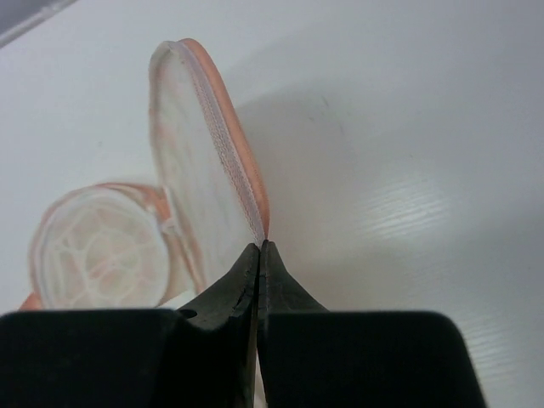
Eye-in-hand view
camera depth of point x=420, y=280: 263 mm
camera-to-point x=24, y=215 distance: 385 mm
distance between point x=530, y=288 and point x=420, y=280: 75 mm
